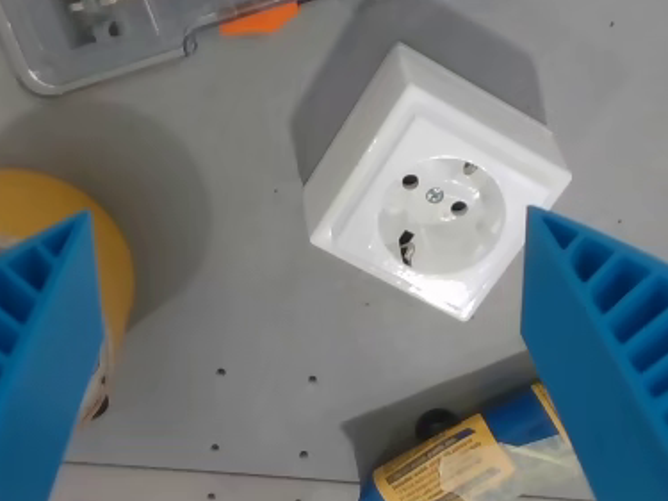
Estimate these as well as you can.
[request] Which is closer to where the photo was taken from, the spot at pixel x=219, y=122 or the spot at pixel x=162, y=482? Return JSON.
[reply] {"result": "spot at pixel x=219, y=122"}
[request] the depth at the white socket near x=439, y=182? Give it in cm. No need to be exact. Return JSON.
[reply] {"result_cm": 35}
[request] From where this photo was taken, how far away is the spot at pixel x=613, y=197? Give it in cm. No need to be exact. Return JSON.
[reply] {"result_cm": 39}
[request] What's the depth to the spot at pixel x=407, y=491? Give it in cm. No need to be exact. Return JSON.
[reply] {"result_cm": 41}
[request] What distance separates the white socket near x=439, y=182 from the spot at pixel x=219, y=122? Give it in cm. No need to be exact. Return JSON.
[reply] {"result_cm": 8}
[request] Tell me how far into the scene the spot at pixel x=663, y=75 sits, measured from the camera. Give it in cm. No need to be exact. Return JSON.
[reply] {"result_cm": 37}
